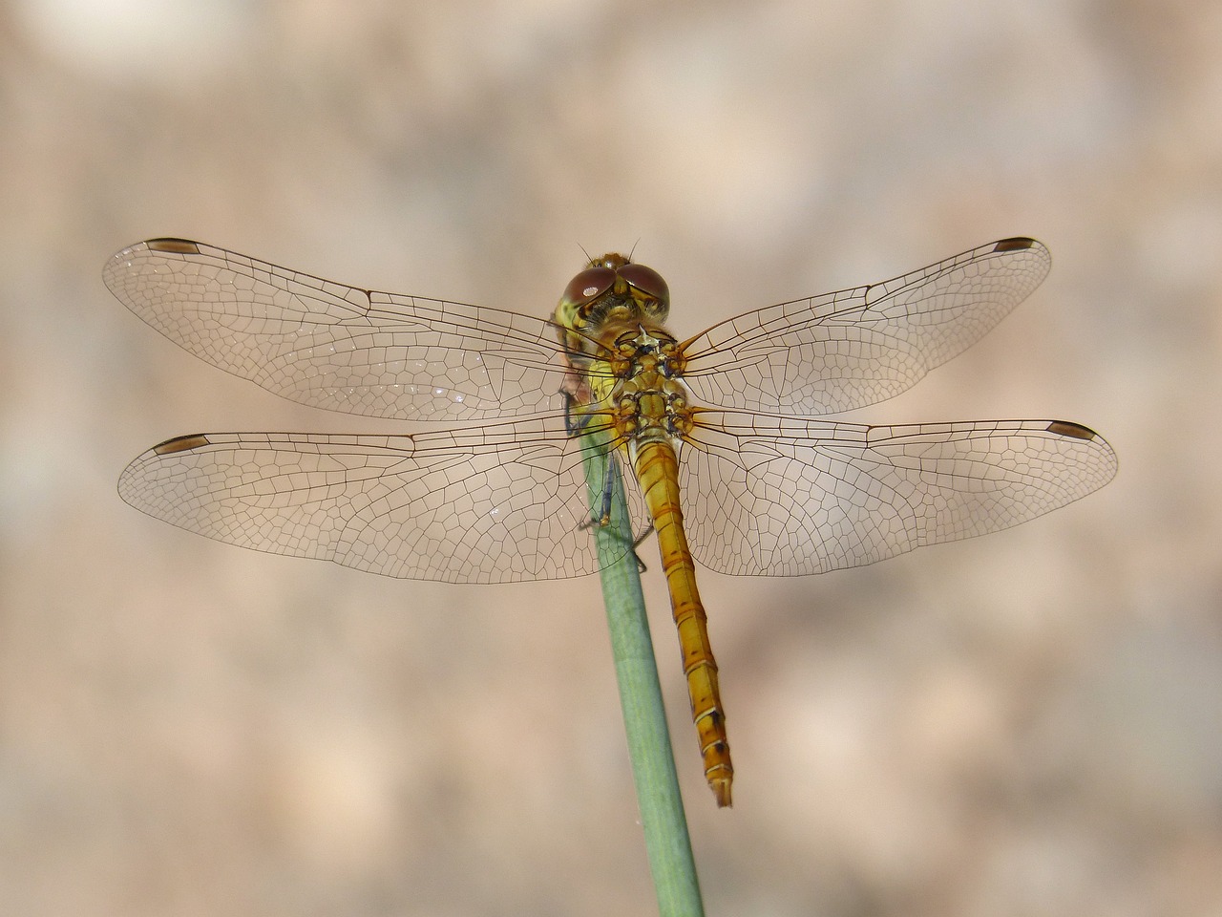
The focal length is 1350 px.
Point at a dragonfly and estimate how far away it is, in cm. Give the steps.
Location: (602, 406)
Edge pixels: (148, 450), (1108, 450)
Size in the image = 1108 - 148 = 960 px
True size ~ 5.6 cm
Distance from the camera = focal length * true size / size in the image = 1350 * 5.6 / 960 = 7.9 cm
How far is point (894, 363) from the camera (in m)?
0.088
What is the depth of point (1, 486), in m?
0.101
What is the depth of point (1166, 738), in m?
0.103
